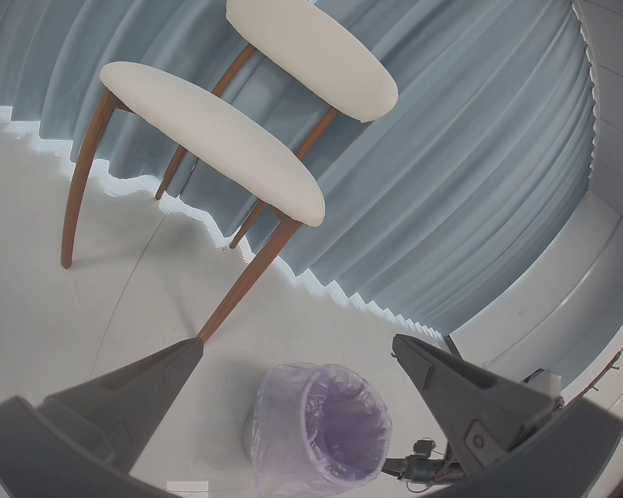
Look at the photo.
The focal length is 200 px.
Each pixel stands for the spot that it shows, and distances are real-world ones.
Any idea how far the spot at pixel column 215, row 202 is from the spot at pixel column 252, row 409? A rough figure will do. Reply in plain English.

About 69cm, straight-line.

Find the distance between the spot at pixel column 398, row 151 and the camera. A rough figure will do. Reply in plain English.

Roughly 67cm from the viewpoint.

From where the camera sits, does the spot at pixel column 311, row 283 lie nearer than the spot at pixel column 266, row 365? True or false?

false

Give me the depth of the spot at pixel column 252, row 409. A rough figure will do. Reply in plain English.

Roughly 41cm.

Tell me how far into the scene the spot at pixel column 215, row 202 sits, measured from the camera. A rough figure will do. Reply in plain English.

72cm.

